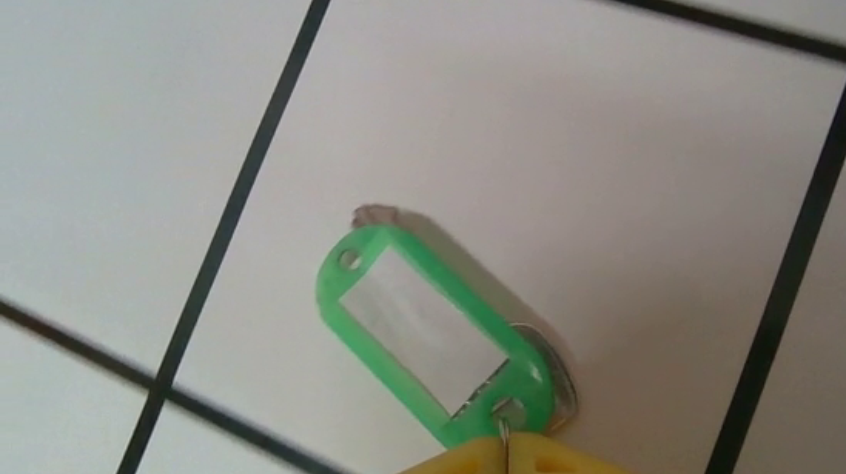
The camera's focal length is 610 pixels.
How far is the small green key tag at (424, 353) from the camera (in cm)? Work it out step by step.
Physical size ≈ 2.3 cm
Edge pixels: (390, 389), (480, 298)
Size in the image = √((480 − 390)² + (389 − 298)²) = 128 px
Distance = focal length × physical size ÷ size in the image = 610 × 2.3 ÷ 128 = 11.0 cm
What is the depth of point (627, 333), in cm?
10.2
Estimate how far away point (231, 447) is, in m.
0.113
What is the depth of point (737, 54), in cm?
10.4
